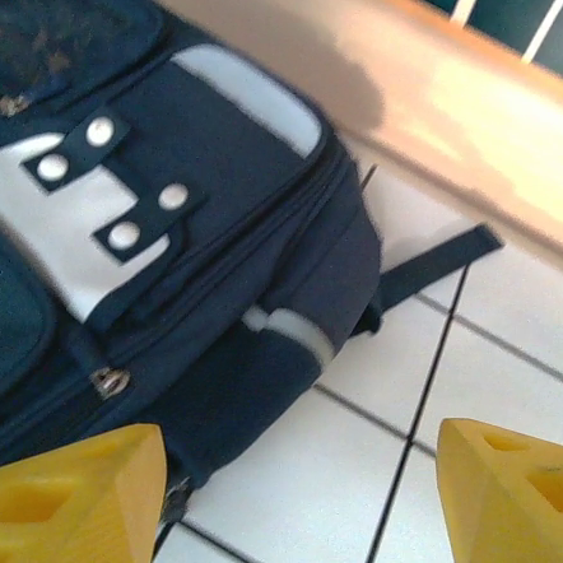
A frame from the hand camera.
Of the two upright gridlines in a rule-of-thirds overlay, which one, right or left, is more distant from the bag @ (148, 243)?
Right.
With pixel columns counted from the left edge, is the bag @ (148, 243)'s column minus the centre column negative or positive?
Negative.
